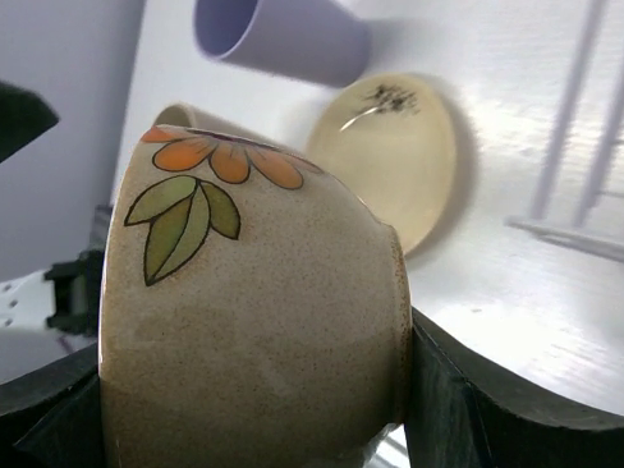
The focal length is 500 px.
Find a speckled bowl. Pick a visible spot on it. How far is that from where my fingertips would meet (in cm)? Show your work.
Where the fingertips would meet: pixel (286, 315), depth ≈ 14.9 cm
Speckled bowl: pixel (256, 303), depth ≈ 9.6 cm
Ahead = object depth − fingertip depth = 9.6 − 14.9 = -5.3 cm
Right of the fingertips ≈ -0.4 cm
Down from the fingertips ≈ -0.9 cm
Distance = √(ahead² + right² + down²) = √((-5.3)² + (-0.4)² + (-0.9)²) = 5.4 cm
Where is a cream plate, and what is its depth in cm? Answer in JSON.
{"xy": [384, 140], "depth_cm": 40.6}
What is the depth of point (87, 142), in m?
0.76
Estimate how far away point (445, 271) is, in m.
0.36
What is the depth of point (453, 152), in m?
0.35
